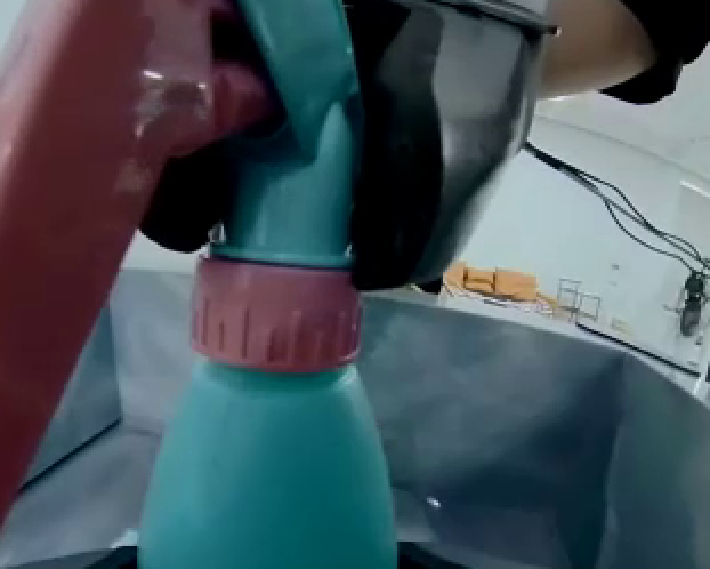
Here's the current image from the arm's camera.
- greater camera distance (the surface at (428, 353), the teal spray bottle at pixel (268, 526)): The surface at (428, 353)
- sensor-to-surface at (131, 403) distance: 0.236 meters
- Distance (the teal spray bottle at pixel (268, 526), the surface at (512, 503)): 0.229 meters
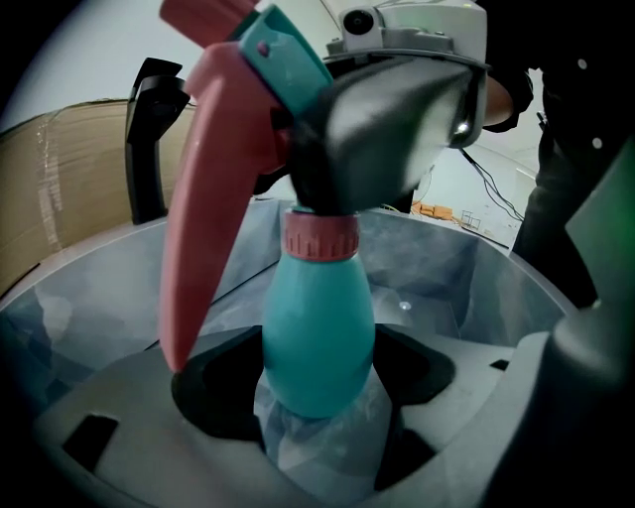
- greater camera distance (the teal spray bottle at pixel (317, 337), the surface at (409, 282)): The surface at (409, 282)
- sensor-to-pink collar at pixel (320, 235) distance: 0.052 meters
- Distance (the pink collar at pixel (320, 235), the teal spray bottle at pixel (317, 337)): 0.040 meters
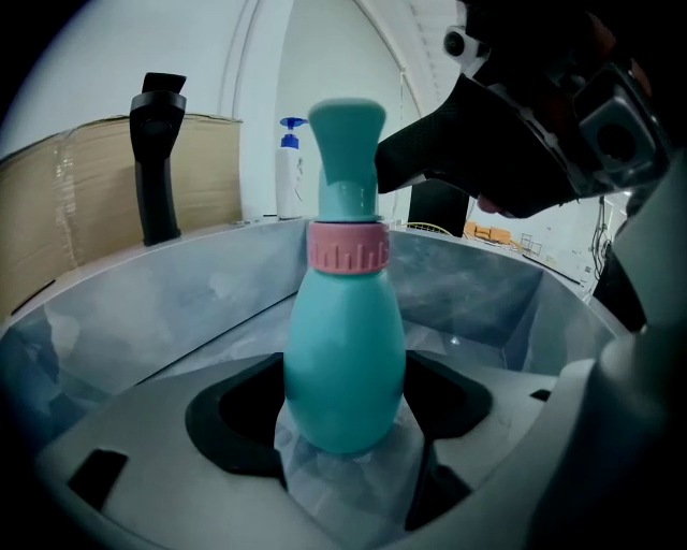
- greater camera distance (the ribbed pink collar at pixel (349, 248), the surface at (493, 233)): The surface at (493, 233)
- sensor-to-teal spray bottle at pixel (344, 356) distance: 0.055 meters
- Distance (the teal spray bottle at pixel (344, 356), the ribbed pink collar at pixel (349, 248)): 0.038 meters
